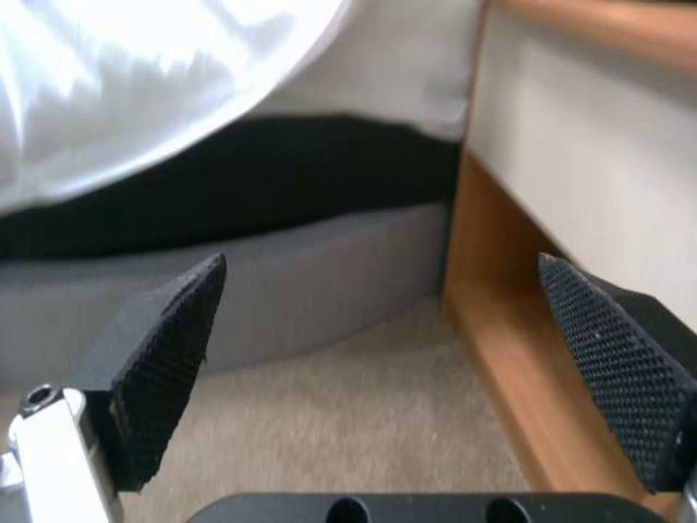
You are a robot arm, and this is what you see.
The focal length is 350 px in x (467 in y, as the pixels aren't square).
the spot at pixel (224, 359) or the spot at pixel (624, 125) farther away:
the spot at pixel (224, 359)
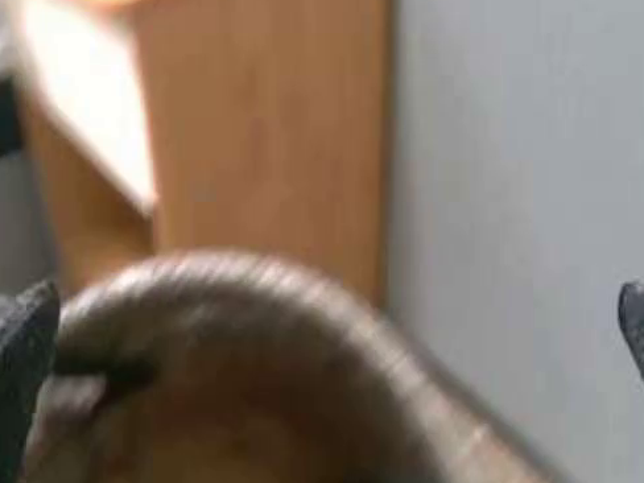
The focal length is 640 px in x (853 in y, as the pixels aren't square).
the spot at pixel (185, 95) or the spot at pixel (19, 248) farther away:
the spot at pixel (19, 248)
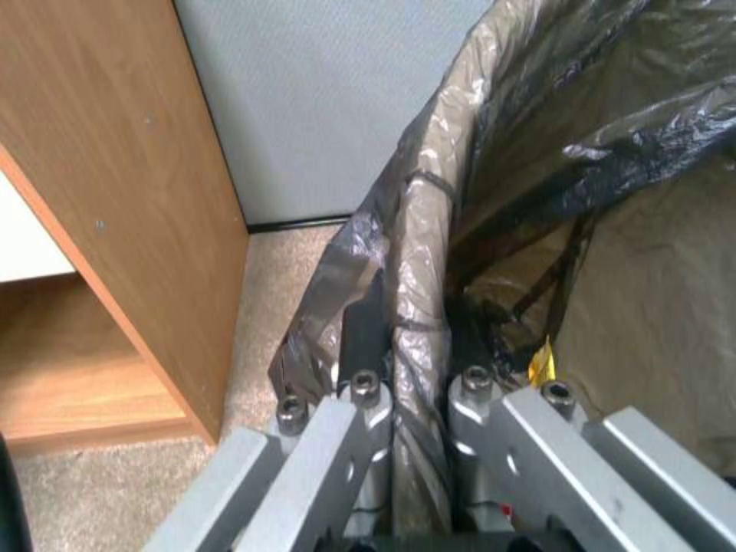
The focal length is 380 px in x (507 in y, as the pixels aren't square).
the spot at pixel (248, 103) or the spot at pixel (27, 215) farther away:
the spot at pixel (248, 103)
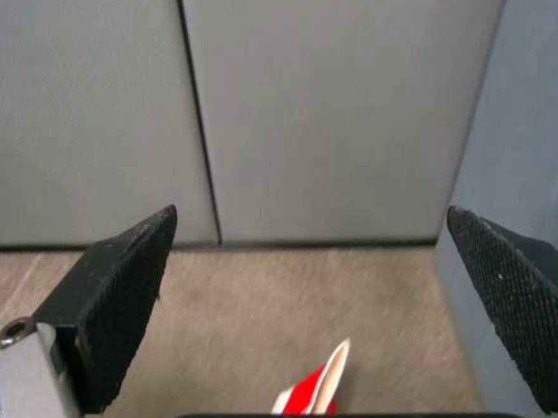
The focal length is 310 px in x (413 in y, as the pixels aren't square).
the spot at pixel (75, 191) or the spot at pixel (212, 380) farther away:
the spot at pixel (75, 191)
